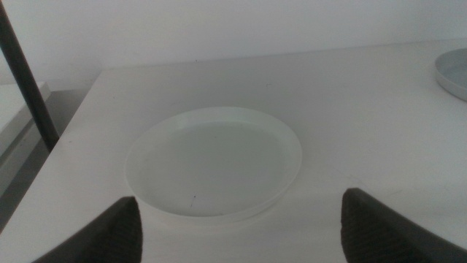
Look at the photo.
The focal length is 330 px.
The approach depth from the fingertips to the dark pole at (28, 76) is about 287 mm.
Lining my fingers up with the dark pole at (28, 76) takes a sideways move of 242 mm to the left.
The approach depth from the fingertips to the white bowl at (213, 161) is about 230 mm.
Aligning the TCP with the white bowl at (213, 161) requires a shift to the left.
